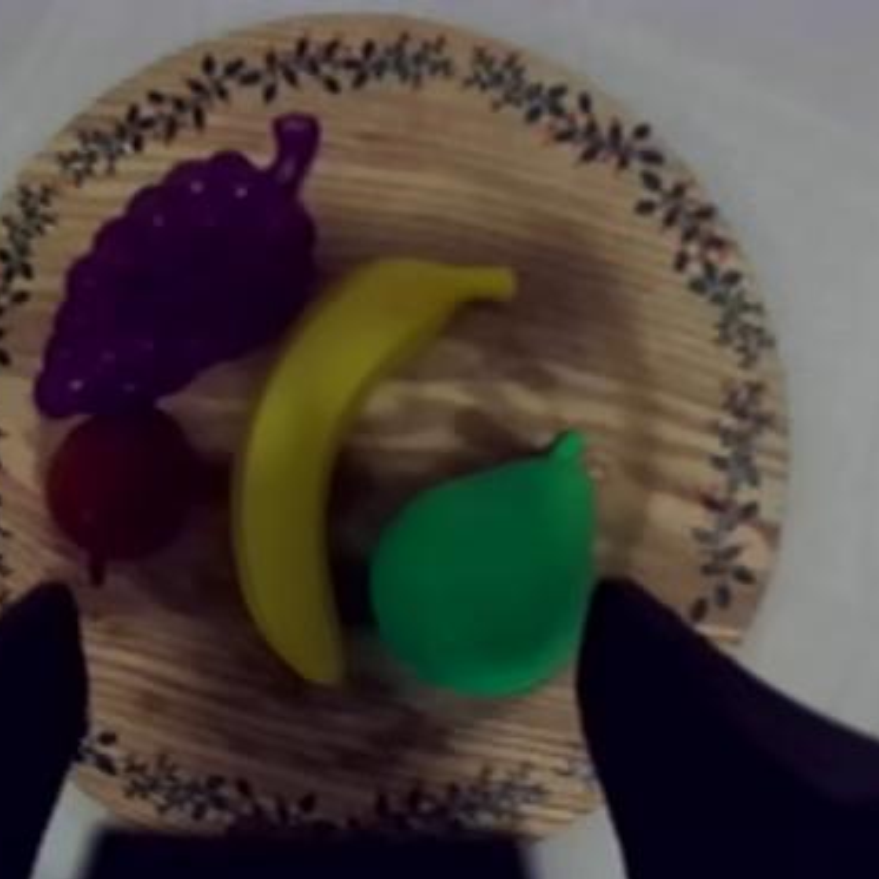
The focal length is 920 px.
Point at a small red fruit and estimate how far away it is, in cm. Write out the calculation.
Position in the image: (119, 484)
Endpoints: (55, 525), (189, 445)
Apparent span = sqrt((189 - 55)**2 + (525 - 445)**2) = 156 px
Physical span ~ 5.2 cm
Distance = focal length * physical span / apparent span = 920 * 5.2 / 156 = 30.7 cm
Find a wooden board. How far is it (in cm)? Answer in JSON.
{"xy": [661, 258], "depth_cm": 29.5}
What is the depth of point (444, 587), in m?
0.254
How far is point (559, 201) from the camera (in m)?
0.301
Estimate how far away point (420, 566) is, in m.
0.255
